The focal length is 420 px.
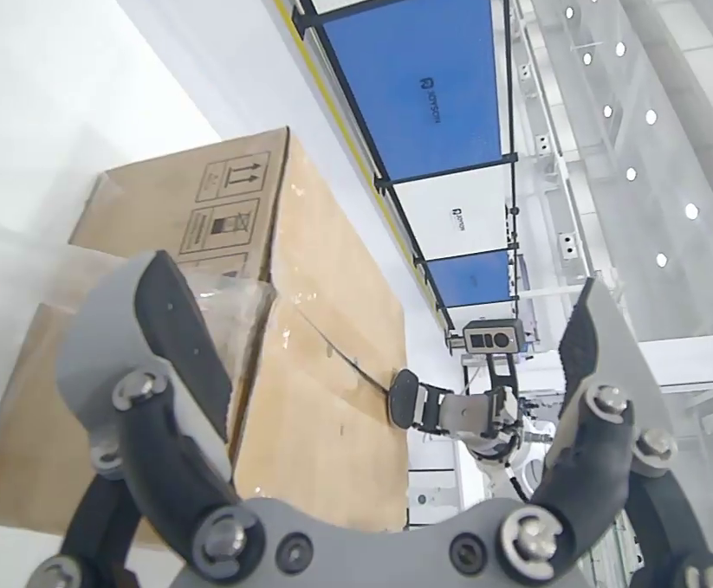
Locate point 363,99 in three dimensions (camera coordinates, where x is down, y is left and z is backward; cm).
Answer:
(-125.9, -4.4, -258.0)

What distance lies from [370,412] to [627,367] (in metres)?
0.304

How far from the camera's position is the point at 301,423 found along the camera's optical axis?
0.843 feet

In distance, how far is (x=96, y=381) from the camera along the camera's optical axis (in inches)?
3.30

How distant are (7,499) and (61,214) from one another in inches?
7.07

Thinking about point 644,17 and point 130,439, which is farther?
point 644,17

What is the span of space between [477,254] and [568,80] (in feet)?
16.595

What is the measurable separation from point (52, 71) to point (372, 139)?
2793mm

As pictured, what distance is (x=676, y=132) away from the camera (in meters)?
5.410

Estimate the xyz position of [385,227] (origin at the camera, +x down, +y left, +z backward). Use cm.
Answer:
(-56.3, -24.6, -345.3)

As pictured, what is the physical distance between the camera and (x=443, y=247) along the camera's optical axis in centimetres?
408.1

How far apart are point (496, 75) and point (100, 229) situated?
8.689ft

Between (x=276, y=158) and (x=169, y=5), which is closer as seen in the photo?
(x=276, y=158)

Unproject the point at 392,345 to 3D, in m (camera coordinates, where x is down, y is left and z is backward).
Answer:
(0.056, -0.041, -0.460)

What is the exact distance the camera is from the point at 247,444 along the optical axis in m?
0.204

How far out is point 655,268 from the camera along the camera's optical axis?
6.002 m

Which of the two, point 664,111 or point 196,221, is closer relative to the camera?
point 196,221

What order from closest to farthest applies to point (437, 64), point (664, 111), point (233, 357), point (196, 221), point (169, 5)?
point (233, 357) → point (196, 221) → point (169, 5) → point (437, 64) → point (664, 111)

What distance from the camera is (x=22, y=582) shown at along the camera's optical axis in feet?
0.806

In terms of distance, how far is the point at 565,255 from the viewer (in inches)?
252.26

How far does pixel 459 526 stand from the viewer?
6.4 cm

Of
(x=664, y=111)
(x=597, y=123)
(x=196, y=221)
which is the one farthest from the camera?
(x=597, y=123)

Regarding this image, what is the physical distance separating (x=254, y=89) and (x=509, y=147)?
1953 millimetres
